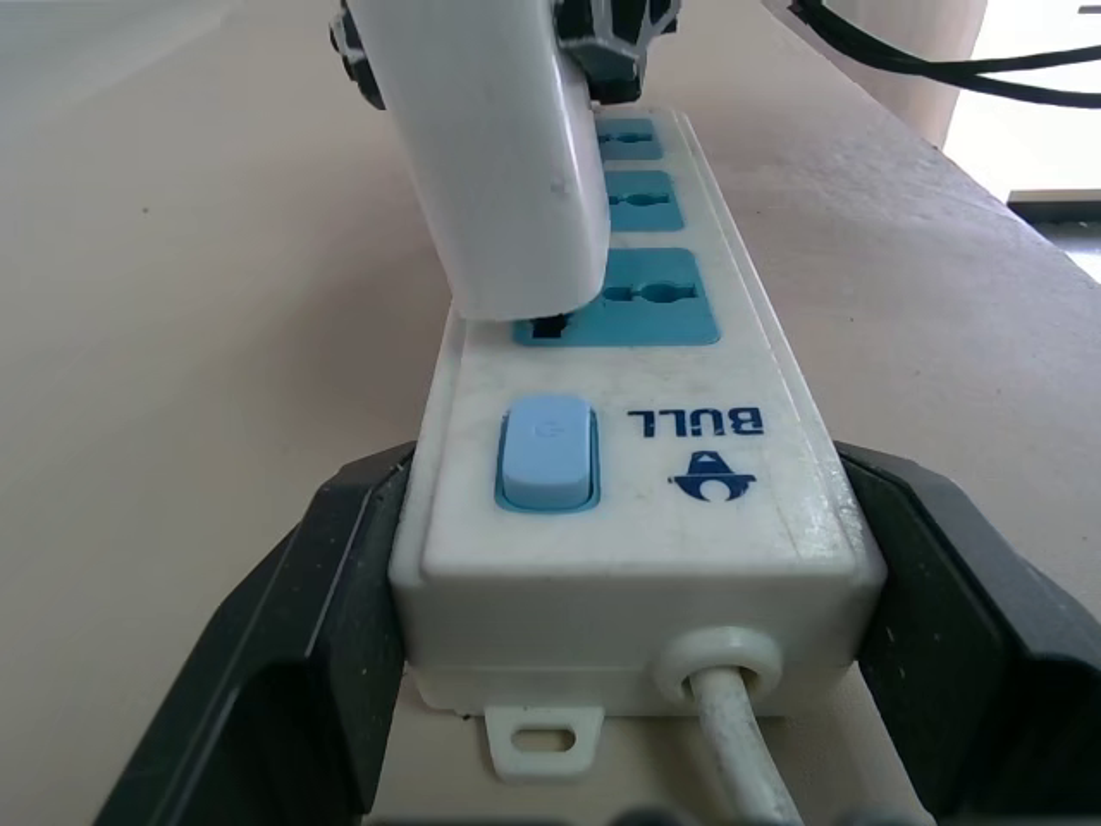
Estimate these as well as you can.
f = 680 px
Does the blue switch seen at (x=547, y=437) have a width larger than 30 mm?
no
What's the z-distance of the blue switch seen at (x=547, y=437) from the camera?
85 mm
